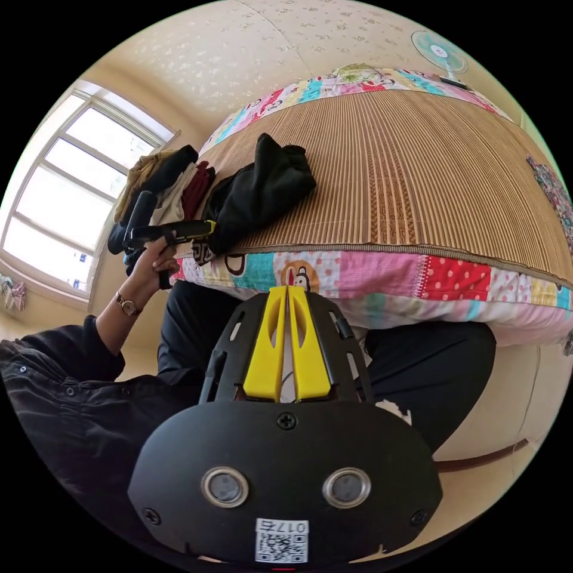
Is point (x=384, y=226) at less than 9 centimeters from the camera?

No

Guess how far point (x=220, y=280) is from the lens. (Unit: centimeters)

35.3 centimeters

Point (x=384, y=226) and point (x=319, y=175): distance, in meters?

0.173 meters

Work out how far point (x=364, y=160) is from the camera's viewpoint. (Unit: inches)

9.4 inches

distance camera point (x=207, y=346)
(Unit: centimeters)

37.7 centimeters

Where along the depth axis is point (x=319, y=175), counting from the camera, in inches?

11.0 inches

